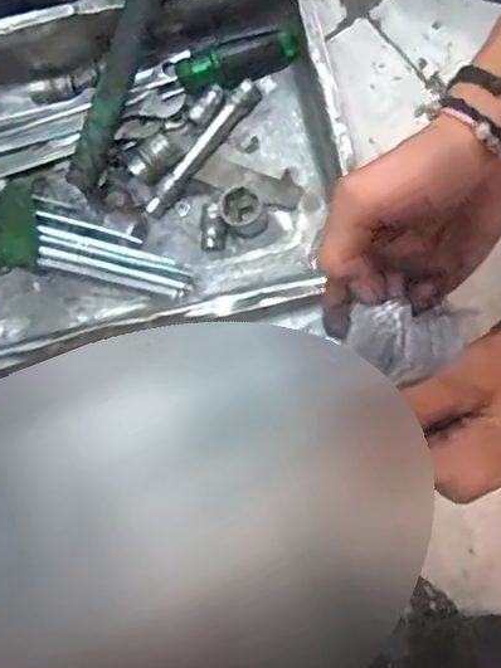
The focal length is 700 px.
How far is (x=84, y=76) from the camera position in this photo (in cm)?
62.0

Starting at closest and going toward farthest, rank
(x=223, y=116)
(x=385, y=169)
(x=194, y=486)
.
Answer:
(x=385, y=169)
(x=194, y=486)
(x=223, y=116)

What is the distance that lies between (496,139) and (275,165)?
30.9 centimetres

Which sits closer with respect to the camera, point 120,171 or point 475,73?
point 475,73

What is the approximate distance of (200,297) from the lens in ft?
1.97

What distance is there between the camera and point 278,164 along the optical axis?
60.6 cm

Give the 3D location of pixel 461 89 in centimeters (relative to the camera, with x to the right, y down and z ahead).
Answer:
(10.6, -12.3, 33.1)

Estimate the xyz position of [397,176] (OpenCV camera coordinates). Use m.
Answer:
(0.069, -0.075, 0.320)

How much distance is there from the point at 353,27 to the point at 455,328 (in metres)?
0.39

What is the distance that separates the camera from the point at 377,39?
61.7 cm

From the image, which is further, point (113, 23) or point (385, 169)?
point (113, 23)

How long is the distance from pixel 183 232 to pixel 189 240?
0.01 metres

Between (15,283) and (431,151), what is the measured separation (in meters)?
0.42

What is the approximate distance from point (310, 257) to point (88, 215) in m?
0.19

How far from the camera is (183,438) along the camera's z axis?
21.61 inches

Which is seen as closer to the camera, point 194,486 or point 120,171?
point 194,486

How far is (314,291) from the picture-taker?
540 millimetres

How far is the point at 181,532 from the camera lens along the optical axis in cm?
54.7

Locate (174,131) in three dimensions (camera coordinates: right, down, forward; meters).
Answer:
(-0.068, -0.183, 0.620)

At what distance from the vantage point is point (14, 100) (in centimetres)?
63.2

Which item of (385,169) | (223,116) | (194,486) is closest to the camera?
(385,169)

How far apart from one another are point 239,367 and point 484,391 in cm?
24.9

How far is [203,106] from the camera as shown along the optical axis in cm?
61.1
